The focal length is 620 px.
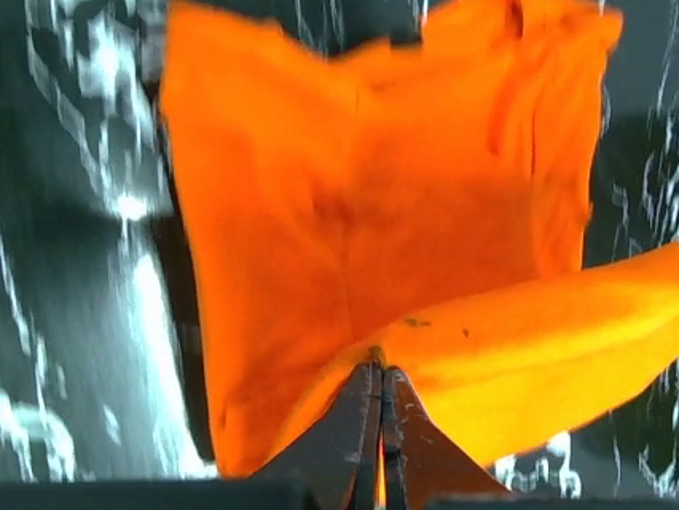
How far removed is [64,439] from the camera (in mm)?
252

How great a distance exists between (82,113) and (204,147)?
44 millimetres

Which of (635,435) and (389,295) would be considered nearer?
(389,295)

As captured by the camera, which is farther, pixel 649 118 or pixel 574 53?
pixel 649 118

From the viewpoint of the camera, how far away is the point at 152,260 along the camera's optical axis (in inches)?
10.13

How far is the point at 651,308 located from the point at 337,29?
0.174 meters

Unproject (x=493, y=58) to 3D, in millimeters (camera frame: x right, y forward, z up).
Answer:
(76, 308, 97)

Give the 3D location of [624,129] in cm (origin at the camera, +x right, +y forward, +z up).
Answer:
(17.4, 37.0, 7.6)

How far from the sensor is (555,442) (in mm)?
389

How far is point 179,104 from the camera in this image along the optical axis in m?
0.246

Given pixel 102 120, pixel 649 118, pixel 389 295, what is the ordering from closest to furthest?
pixel 102 120, pixel 389 295, pixel 649 118

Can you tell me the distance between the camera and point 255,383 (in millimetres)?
265

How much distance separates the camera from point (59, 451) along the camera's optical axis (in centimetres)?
25.3

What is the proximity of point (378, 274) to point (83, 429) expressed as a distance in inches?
5.58

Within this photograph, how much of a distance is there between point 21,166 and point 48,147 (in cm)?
1.1

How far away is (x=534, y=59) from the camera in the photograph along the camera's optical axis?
1.041 ft

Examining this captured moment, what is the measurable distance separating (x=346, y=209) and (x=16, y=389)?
151 mm

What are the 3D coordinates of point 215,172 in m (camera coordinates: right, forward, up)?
(-0.048, 0.254, 0.032)

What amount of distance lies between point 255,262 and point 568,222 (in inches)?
7.28

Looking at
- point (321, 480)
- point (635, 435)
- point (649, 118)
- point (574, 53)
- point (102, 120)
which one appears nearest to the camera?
point (321, 480)

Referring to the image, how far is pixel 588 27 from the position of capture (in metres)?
0.327

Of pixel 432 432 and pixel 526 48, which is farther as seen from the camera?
pixel 526 48

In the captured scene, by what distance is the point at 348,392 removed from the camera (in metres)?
0.118
